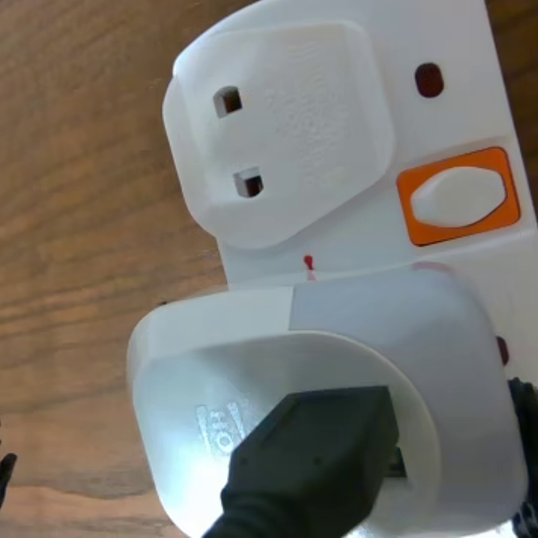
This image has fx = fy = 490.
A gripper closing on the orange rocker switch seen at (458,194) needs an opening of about 21 mm.
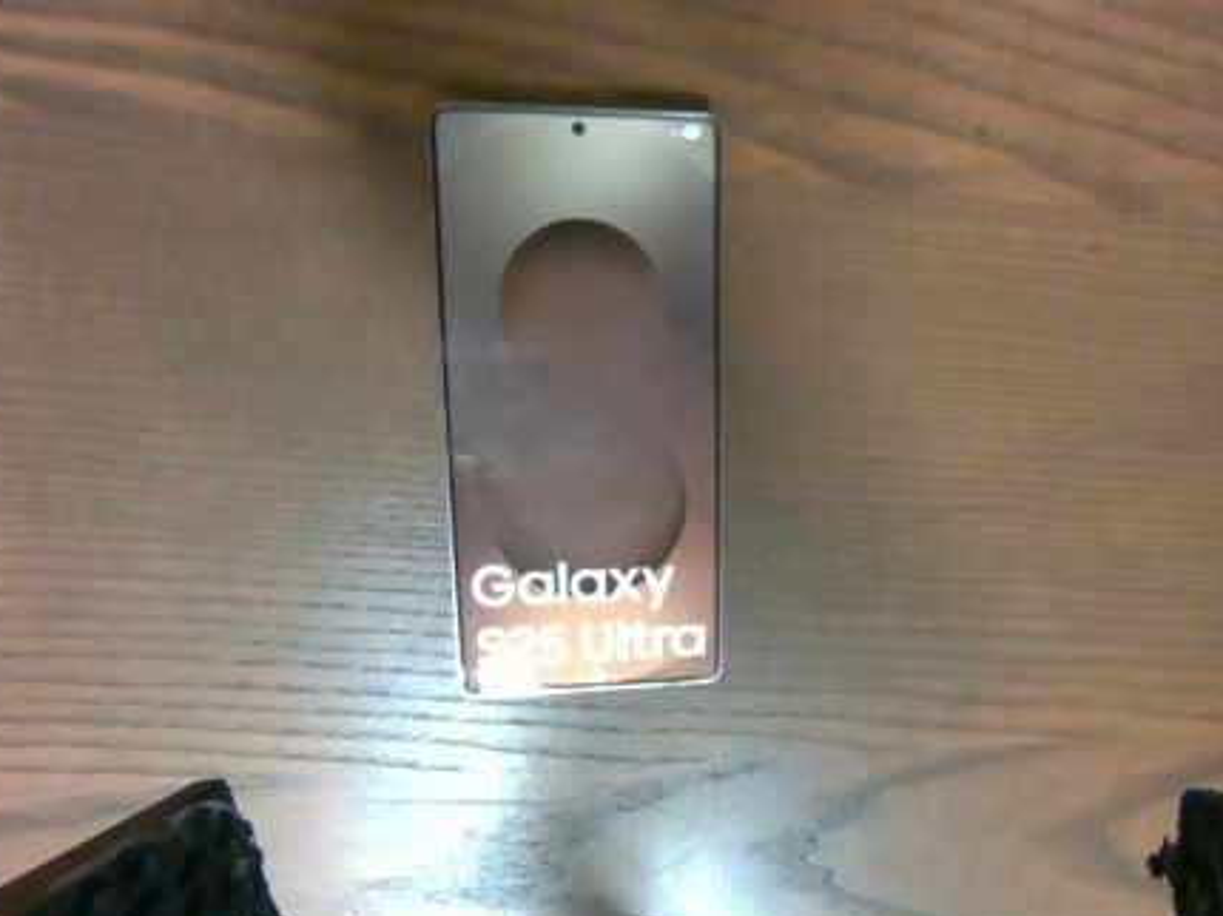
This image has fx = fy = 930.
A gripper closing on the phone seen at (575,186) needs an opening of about 76 mm.
